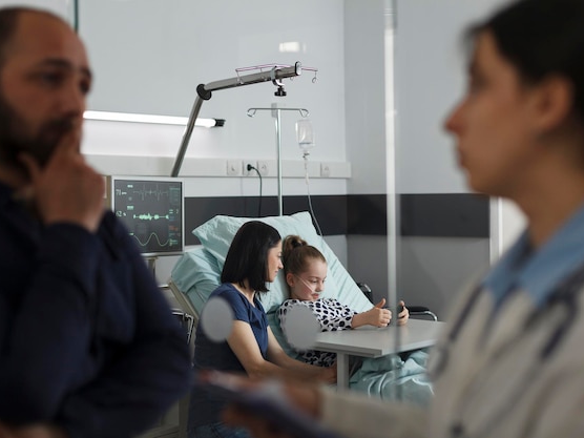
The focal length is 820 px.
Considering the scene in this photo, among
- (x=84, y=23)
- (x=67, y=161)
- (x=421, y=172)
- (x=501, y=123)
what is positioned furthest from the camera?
(x=84, y=23)

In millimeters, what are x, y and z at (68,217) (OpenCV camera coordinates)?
(-325, -2, 1198)

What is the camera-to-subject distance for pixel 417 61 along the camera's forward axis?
2081mm

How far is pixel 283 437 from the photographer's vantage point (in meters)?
1.01

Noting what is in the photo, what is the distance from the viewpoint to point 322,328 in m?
2.39

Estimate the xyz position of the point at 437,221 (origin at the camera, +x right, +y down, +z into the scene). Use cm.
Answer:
(38, 1, 211)

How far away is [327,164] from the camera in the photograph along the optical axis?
241cm

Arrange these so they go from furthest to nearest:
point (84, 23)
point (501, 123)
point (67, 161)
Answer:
1. point (84, 23)
2. point (67, 161)
3. point (501, 123)

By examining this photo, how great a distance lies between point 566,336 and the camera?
887 millimetres

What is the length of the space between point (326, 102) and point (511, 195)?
4.79 feet

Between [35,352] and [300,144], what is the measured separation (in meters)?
1.51

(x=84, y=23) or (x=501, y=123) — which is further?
(x=84, y=23)

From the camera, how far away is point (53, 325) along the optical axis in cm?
112

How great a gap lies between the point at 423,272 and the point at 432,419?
1.07m

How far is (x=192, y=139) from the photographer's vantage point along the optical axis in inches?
103

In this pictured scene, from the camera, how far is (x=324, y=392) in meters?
1.17

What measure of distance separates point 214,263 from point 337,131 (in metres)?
0.55

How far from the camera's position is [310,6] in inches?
96.7

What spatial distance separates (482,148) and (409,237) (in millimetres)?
1188

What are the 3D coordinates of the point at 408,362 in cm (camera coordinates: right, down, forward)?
(31, 38, 218)

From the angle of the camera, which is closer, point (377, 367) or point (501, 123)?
point (501, 123)

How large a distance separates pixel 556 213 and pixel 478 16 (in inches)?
19.2

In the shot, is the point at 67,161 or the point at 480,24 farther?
the point at 67,161
